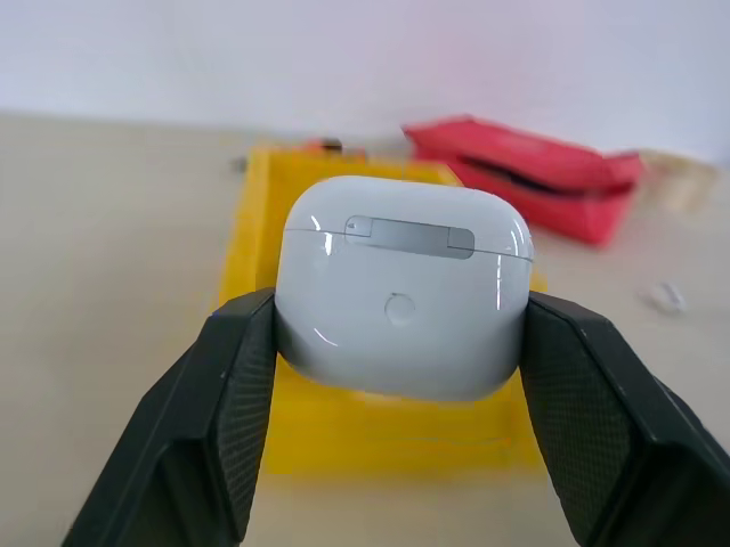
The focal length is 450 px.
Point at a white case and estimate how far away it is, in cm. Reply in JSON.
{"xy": [404, 282], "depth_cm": 8.7}
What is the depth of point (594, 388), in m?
0.07
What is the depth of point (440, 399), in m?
0.09
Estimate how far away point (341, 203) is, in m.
0.09
